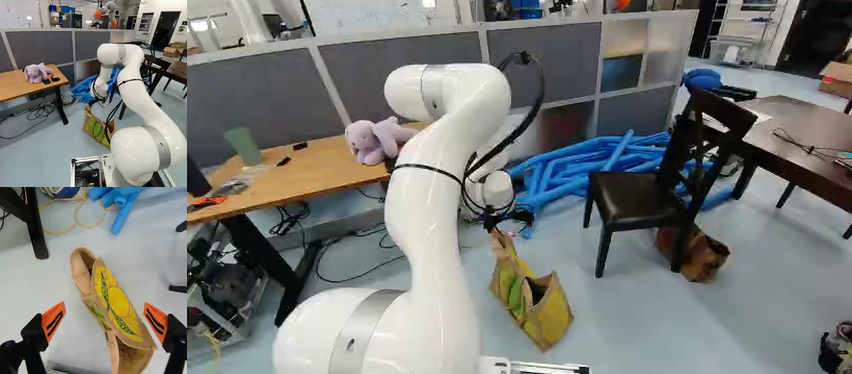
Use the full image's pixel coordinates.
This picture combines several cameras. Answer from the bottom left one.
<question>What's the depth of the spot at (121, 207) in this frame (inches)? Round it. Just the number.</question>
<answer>21</answer>
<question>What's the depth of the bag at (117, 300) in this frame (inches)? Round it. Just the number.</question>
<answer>19</answer>
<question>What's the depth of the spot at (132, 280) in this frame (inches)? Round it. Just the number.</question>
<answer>24</answer>
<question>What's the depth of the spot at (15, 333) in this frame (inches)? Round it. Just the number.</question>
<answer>26</answer>
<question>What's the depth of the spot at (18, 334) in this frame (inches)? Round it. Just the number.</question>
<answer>26</answer>
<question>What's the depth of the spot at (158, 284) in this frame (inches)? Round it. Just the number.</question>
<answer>23</answer>
